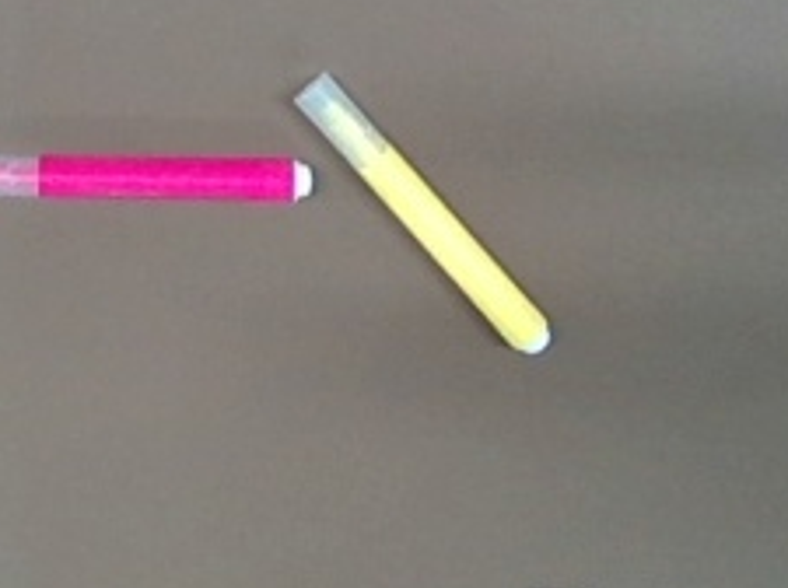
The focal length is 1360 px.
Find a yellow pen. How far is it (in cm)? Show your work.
Position in the image: (429, 218)
Edges: (311, 86), (542, 349)
Apparent span = sqrt((542 - 311)**2 + (349 - 86)**2) = 350 px
Physical span ~ 13.5 cm
Distance = focal length * physical span / apparent span = 1360 * 13.5 / 350 = 52.5 cm
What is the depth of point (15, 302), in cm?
50.8
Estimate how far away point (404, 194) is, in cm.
49.8
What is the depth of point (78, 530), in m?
0.530
